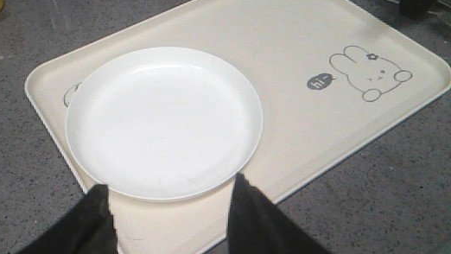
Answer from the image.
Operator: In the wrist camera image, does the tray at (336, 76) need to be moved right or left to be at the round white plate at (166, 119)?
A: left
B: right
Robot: A
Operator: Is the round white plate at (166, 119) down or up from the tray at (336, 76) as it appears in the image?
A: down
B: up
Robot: A
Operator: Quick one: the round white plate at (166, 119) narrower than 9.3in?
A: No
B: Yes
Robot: B
